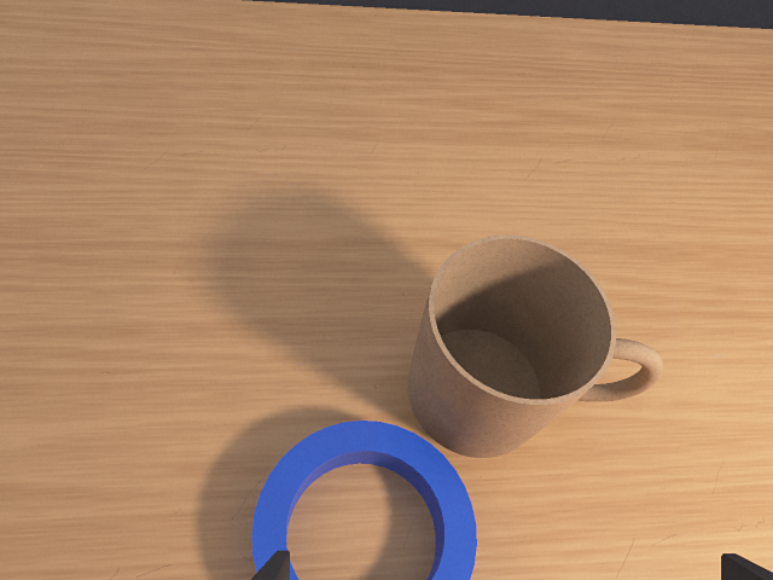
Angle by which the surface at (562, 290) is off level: 88°
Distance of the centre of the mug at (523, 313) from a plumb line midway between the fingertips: 5.2in
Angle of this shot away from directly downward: 31°
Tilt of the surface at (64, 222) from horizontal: 0°
